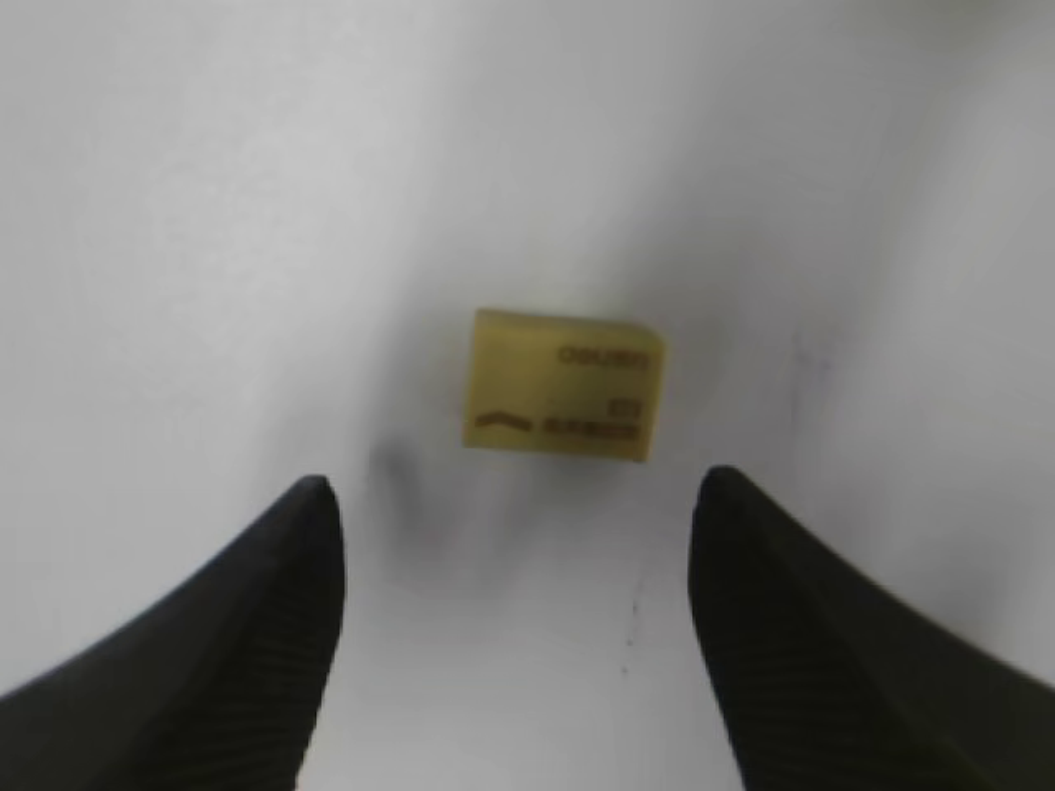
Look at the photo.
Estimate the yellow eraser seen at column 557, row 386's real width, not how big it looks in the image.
3.0 centimetres
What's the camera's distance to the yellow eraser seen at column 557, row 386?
12.9 centimetres
